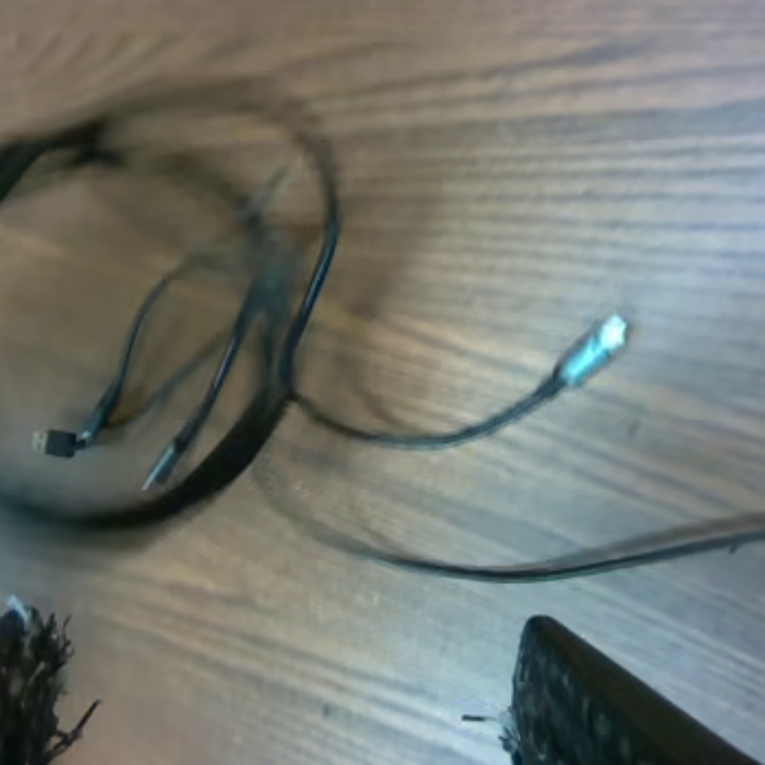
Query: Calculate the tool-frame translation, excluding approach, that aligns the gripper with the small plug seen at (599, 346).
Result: 11.8 centimetres right, 2.8 centimetres down
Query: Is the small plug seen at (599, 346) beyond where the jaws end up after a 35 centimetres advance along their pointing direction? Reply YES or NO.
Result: NO
